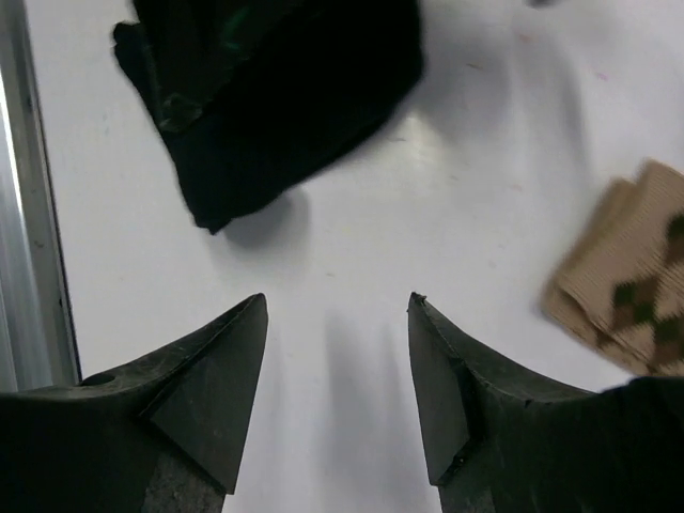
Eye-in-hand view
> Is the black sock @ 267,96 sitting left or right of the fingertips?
left
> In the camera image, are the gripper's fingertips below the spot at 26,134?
yes
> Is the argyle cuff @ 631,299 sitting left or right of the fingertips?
right
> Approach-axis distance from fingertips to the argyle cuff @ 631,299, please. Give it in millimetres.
28
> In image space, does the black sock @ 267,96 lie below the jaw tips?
no
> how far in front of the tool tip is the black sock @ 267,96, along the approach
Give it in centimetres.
10.8
